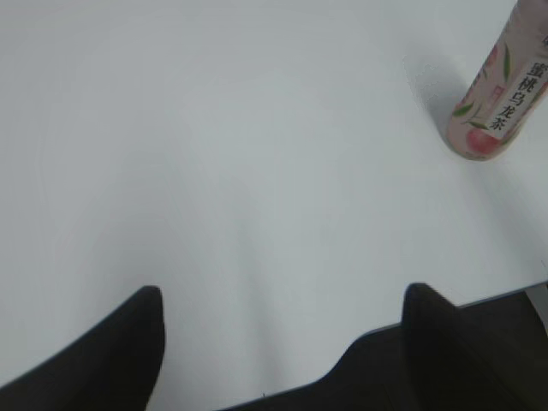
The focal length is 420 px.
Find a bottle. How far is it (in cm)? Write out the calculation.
Location: (509, 86)
Edge pixels: (483, 65), (540, 99)
Apparent size = √((540 − 483)² + (99 − 65)²) = 66 px
True size ≈ 5.3 cm
Distance = focal length × true size / apparent size = 420 × 5.3 / 66 = 33.7 cm
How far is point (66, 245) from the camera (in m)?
0.37
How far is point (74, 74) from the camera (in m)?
0.48
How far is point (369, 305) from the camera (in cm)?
34.7
